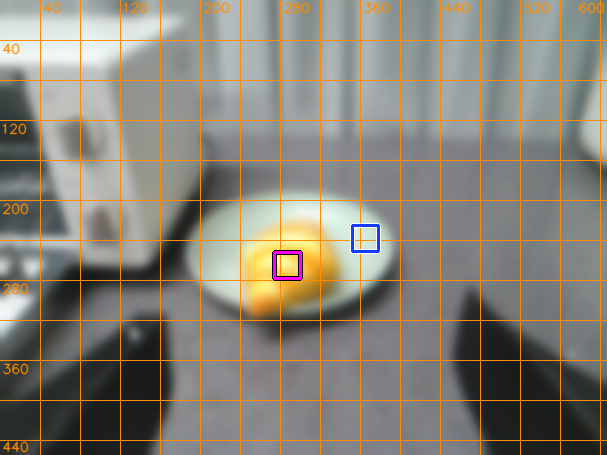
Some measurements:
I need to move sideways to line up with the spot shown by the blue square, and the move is 6.1 cm right.
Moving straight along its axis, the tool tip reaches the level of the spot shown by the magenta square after 23.3 cm.
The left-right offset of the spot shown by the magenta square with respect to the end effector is 1.6 cm left.
